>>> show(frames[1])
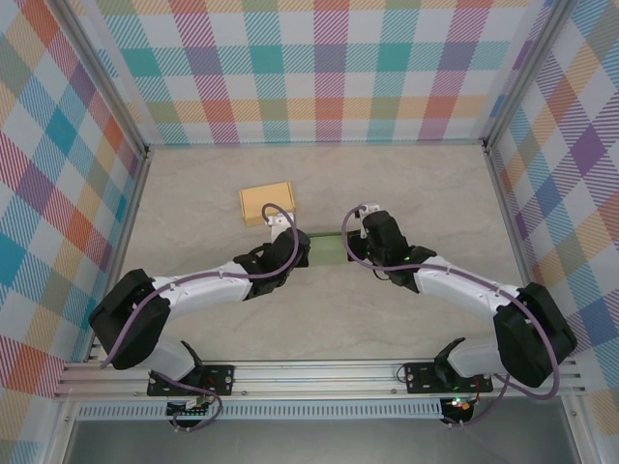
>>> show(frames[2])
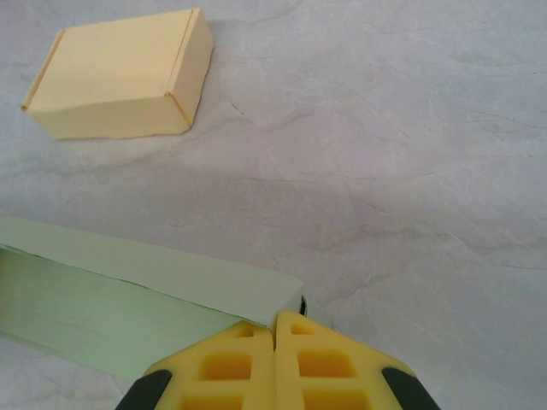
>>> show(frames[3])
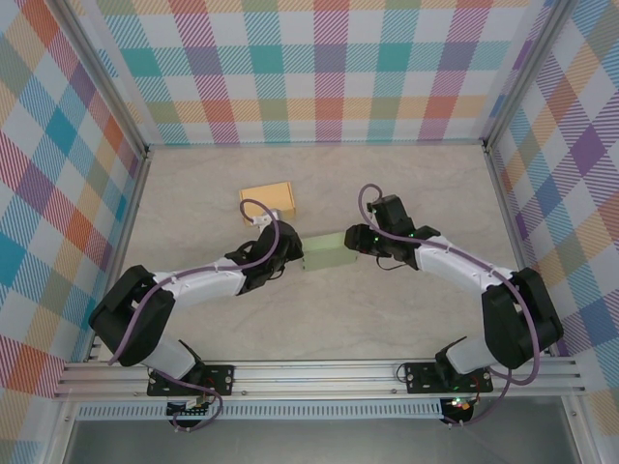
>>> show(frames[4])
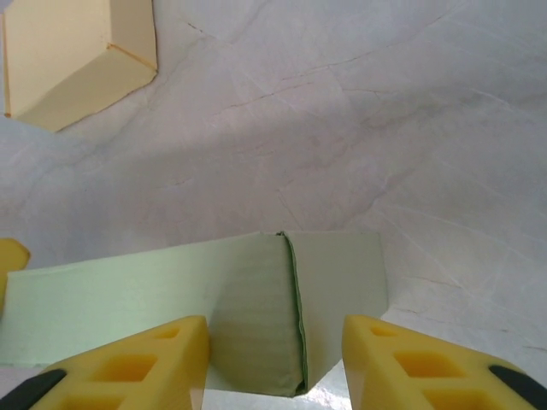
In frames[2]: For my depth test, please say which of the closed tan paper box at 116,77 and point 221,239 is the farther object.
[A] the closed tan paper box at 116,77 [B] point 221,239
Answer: [A] the closed tan paper box at 116,77
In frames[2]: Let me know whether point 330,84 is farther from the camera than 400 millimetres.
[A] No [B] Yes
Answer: [A] No
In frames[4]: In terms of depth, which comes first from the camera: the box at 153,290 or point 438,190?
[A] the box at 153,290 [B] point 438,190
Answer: [A] the box at 153,290
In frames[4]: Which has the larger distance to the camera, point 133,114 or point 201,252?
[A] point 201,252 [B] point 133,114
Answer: [B] point 133,114
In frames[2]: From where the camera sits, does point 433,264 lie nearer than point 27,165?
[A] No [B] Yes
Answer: [B] Yes
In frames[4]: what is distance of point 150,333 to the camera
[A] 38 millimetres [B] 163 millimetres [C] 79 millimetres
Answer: [C] 79 millimetres
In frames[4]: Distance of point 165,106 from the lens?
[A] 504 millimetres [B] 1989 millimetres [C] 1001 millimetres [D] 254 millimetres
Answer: [D] 254 millimetres
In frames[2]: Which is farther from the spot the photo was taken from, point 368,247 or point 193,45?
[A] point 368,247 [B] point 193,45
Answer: [B] point 193,45
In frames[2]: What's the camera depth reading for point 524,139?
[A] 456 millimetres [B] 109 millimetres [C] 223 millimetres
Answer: [C] 223 millimetres
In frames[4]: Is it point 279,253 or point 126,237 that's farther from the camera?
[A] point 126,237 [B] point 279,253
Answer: [A] point 126,237
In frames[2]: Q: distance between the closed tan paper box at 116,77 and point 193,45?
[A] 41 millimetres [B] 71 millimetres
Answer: [B] 71 millimetres
